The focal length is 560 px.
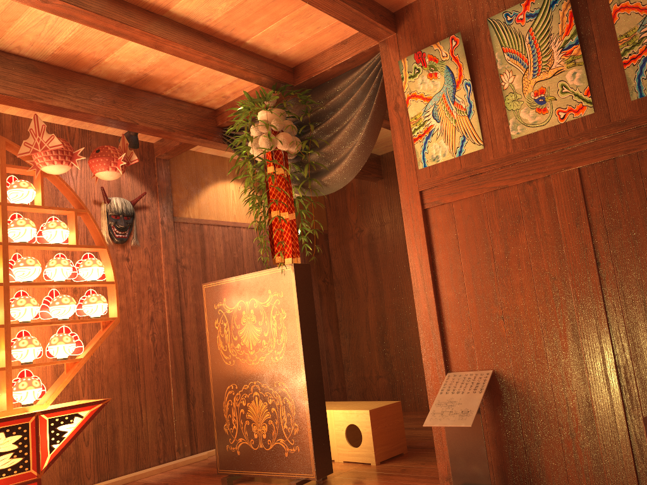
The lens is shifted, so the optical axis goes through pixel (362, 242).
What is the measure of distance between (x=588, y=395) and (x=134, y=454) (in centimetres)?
314

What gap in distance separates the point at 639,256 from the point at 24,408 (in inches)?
121

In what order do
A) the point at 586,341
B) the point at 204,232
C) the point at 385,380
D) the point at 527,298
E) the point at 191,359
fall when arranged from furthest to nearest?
the point at 385,380 → the point at 204,232 → the point at 191,359 → the point at 527,298 → the point at 586,341

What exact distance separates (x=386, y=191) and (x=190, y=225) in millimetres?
1946

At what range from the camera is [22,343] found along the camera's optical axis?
2980 mm

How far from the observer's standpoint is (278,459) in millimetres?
3197

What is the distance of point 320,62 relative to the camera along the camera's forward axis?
3439 mm

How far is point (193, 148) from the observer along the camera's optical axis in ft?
15.8

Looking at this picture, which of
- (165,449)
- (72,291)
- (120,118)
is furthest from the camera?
(165,449)

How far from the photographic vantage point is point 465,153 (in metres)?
2.78

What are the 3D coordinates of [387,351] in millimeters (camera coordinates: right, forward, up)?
(247, 5504, -1074)

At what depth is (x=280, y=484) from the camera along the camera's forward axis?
326 centimetres

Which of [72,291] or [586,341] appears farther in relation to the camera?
[72,291]

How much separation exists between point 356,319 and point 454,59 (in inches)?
136

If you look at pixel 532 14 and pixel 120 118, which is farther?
pixel 120 118

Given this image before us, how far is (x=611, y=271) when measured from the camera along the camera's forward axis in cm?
236

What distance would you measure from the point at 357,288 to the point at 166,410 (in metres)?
2.26

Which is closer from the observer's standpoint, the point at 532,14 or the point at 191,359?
the point at 532,14

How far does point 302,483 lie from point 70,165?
7.17 ft

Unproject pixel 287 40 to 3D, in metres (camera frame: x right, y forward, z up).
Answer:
(-0.44, 3.26, 1.18)

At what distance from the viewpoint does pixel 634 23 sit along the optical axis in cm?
230

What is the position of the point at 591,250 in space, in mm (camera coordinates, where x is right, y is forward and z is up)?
(986, 2410, -34)

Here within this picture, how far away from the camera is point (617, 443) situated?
231 cm
